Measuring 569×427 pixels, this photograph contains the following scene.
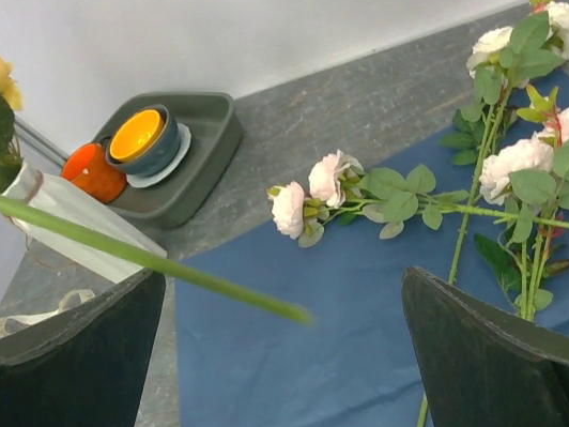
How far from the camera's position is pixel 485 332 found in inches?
3.44

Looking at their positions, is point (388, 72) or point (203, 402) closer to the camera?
point (203, 402)

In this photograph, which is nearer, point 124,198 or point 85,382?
point 85,382

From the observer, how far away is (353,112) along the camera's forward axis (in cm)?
62.3

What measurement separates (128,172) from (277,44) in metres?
0.34

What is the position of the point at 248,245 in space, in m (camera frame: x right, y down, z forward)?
(-0.049, 0.044, 0.575)

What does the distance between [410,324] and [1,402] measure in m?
0.12

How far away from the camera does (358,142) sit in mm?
584

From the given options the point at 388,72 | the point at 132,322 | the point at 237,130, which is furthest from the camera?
the point at 237,130

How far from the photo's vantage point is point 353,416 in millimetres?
391

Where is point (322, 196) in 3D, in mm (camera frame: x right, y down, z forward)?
(46, -21, 507)

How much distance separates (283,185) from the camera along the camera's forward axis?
607mm

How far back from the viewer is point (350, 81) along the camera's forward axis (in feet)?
2.18

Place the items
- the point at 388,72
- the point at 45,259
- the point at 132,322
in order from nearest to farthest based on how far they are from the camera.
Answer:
1. the point at 132,322
2. the point at 388,72
3. the point at 45,259

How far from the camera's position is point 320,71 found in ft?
2.35

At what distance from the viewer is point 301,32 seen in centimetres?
69.5

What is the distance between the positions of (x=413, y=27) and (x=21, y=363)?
71.1 cm

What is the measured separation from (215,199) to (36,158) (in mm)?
590

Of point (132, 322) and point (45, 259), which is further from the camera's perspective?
point (45, 259)

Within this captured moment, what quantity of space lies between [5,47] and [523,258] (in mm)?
925

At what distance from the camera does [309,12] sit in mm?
666

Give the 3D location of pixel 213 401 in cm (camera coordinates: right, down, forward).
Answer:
(-8.0, 21.3, 46.8)

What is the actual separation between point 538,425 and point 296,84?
71.1 cm
